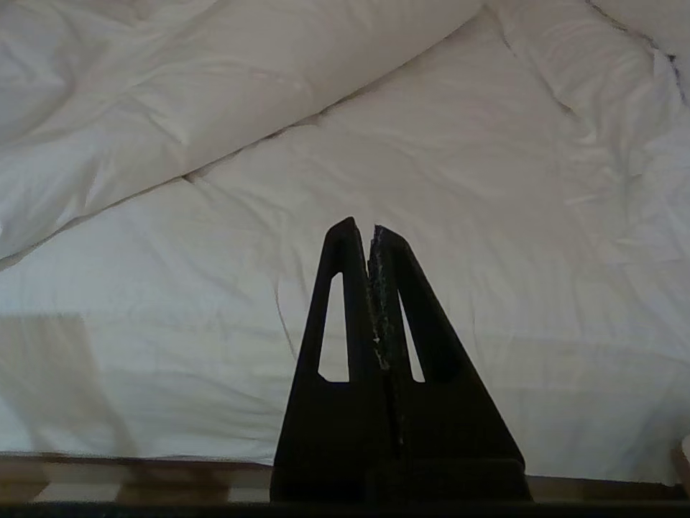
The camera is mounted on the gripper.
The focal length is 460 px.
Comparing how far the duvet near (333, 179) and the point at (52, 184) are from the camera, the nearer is the point at (52, 184).
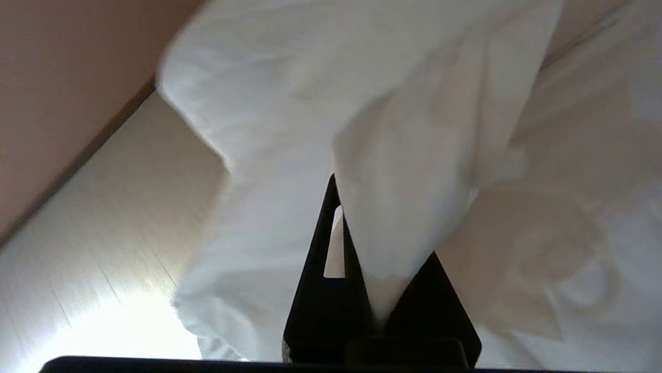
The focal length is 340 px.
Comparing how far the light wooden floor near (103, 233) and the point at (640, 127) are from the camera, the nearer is the point at (640, 127).
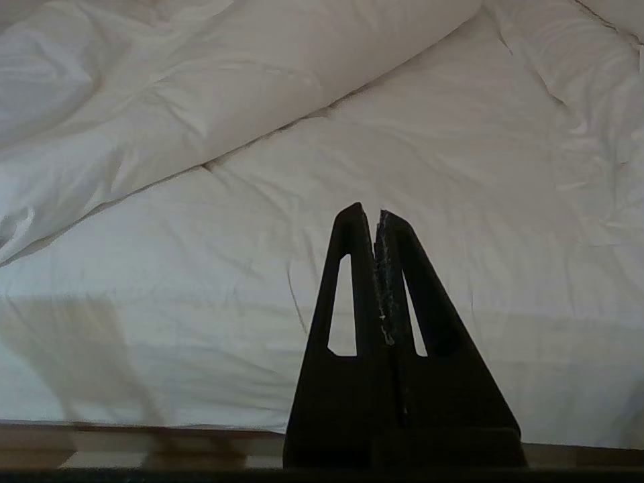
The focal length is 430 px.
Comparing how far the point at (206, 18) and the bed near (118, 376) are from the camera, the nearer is the bed near (118, 376).
